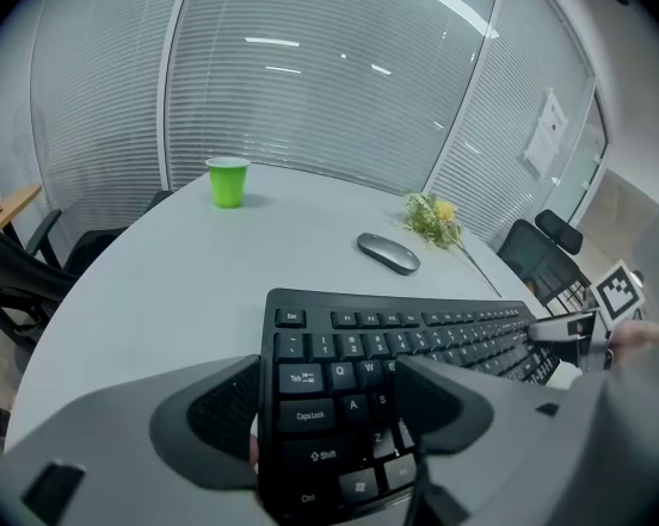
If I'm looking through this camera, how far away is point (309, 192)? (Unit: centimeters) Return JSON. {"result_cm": 43.5}
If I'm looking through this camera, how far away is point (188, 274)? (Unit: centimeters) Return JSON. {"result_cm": 16.1}
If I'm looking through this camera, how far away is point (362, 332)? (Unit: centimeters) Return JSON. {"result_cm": 11.2}
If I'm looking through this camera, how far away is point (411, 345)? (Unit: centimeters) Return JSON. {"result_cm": 11.0}
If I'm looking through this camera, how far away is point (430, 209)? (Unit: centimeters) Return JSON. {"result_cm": 37.4}
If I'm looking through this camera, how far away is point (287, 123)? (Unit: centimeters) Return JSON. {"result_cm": 51.7}
